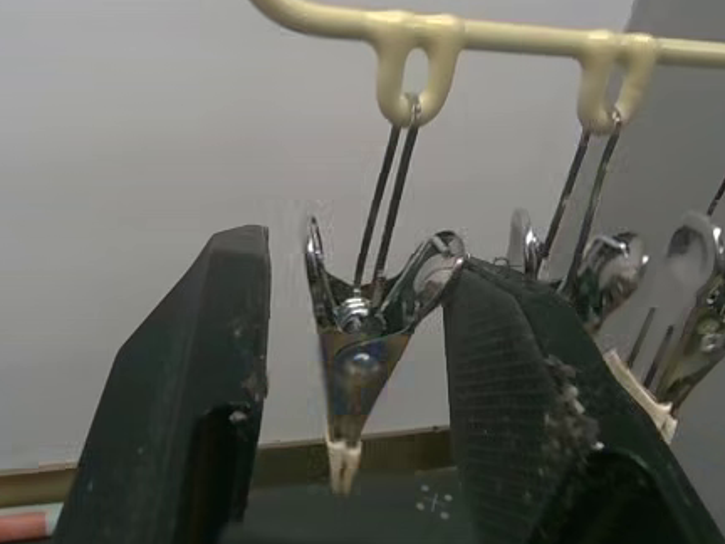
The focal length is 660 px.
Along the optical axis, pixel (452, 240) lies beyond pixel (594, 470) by 4.1 centimetres.
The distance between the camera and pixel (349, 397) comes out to 11.6 centimetres.
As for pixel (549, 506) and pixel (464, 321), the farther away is pixel (464, 321).
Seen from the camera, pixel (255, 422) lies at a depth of 6.5 centimetres.
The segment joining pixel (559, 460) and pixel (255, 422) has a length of 3.0 centimetres.
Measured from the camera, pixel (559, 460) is 6.8 centimetres away.
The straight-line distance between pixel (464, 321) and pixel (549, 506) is 3.2 centimetres.
